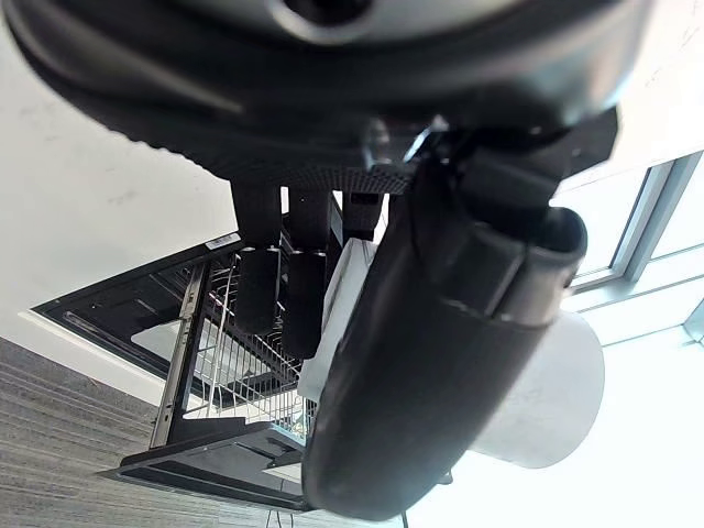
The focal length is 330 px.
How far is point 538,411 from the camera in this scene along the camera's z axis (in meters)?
0.153

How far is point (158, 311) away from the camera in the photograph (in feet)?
2.189

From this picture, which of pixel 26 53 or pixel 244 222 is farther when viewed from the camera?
pixel 244 222

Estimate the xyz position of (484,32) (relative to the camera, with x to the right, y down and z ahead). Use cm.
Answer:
(1.3, -2.8, 3.9)

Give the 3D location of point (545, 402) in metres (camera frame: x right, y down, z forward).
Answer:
(0.081, 0.058, 0.153)

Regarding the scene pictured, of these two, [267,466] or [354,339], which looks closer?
[354,339]

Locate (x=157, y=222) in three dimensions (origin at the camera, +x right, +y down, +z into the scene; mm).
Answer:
(-332, -83, 531)

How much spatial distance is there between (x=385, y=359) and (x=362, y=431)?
0.021 metres

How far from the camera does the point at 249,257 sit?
15.1 cm

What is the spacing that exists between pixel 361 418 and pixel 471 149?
0.058 m

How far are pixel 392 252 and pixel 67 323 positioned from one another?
0.848m

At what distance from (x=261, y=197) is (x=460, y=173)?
0.095 metres

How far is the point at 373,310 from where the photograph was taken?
6.7 cm

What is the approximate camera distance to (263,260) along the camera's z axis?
0.151 m

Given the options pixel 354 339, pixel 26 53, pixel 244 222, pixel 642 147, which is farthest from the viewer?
pixel 642 147

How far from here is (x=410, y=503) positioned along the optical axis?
8.6cm

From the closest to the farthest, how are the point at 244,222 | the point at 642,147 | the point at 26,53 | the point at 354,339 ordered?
the point at 26,53 → the point at 354,339 → the point at 244,222 → the point at 642,147

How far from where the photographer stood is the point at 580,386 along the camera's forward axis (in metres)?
0.156

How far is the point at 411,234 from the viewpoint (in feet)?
0.193

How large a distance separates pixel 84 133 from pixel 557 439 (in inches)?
22.79

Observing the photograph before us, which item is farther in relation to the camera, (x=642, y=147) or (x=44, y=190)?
(x=642, y=147)

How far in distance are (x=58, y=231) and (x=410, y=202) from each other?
2.213 ft

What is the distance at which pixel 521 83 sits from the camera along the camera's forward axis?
0.043m
